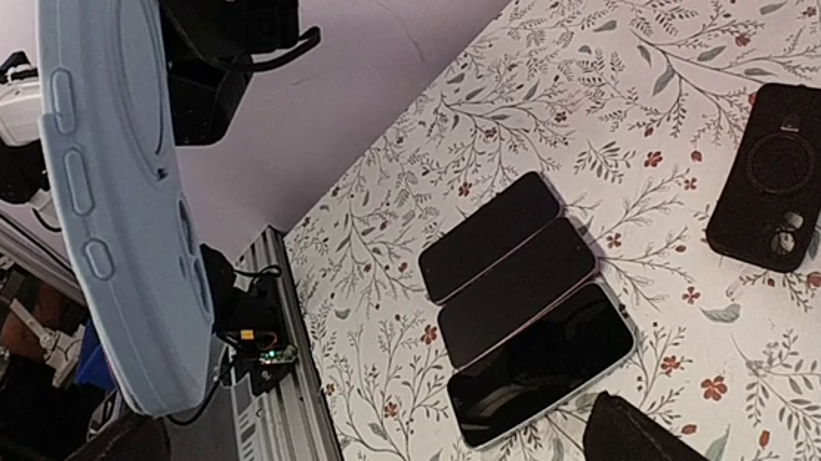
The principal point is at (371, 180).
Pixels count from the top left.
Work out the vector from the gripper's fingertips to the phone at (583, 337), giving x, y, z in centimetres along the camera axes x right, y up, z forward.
[14.9, -5.9, 23.1]

